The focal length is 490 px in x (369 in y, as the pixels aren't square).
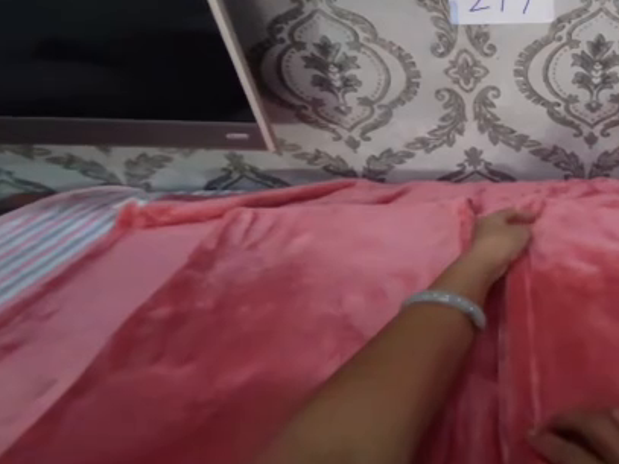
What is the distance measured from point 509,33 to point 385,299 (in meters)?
0.426

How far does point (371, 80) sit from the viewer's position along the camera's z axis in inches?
25.81

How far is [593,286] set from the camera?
0.423 m

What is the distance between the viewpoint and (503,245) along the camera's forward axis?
454 mm

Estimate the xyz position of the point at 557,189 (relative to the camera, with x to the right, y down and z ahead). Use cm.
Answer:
(32.4, -6.2, 62.9)

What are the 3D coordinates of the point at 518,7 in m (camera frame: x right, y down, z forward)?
(0.221, -0.345, 0.501)

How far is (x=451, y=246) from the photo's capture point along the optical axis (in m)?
0.546

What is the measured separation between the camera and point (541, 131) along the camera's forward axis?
632 mm

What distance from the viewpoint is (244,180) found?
877 mm

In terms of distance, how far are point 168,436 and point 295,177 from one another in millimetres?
483

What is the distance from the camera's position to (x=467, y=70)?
0.593 metres

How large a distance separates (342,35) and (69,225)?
0.488m

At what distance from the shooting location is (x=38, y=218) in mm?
899

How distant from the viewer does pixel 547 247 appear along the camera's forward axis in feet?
1.585

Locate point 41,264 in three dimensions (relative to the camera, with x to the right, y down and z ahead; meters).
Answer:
(-0.276, 0.034, 0.778)
